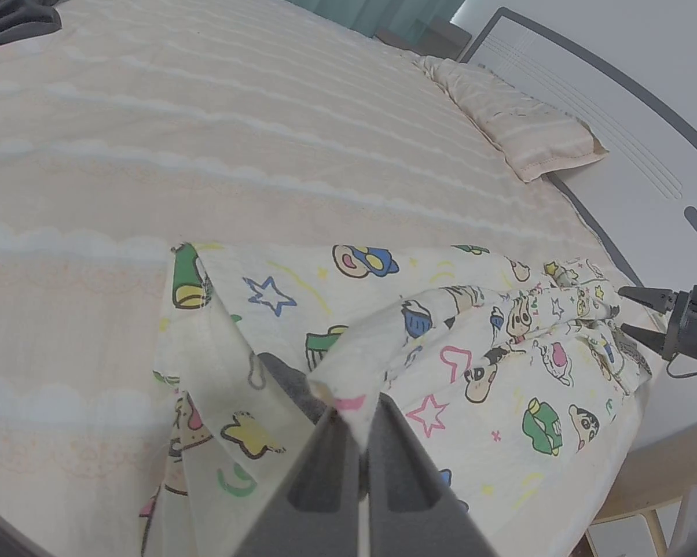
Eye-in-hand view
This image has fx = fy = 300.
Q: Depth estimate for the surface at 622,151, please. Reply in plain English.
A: The camera sees the surface at 622,151 at a depth of 65.8cm.
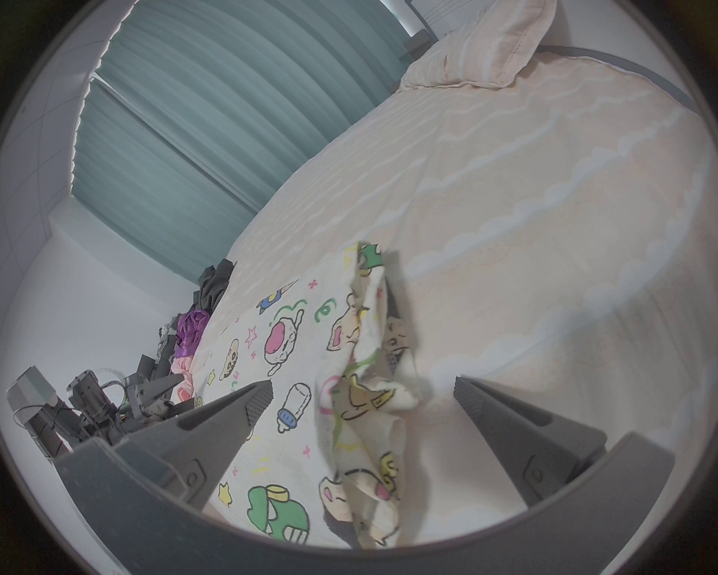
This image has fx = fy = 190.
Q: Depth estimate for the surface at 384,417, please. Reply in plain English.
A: The camera sees the surface at 384,417 at a depth of 8.7cm.
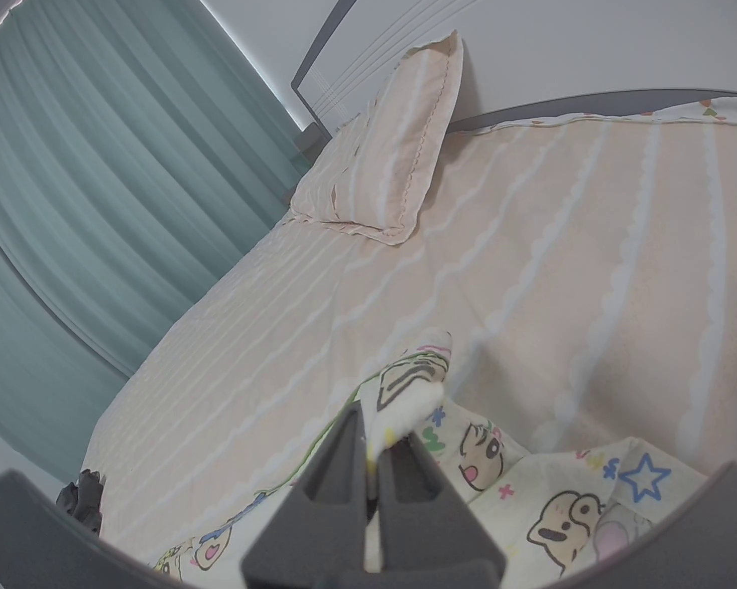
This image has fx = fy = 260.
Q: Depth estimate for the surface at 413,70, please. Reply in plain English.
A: The camera sees the surface at 413,70 at a depth of 39.2cm.
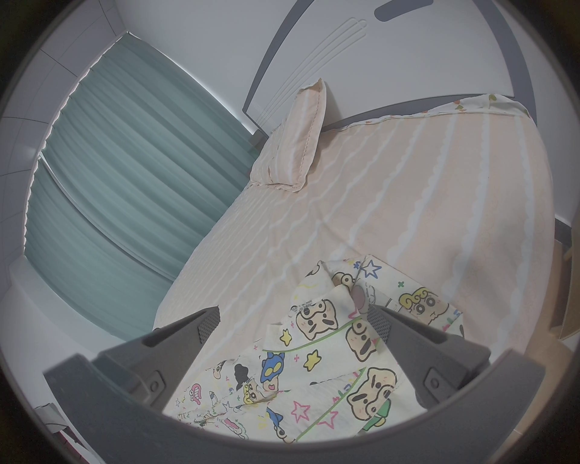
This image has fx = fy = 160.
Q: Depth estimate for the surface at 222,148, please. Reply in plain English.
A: The camera sees the surface at 222,148 at a depth of 133.5cm.
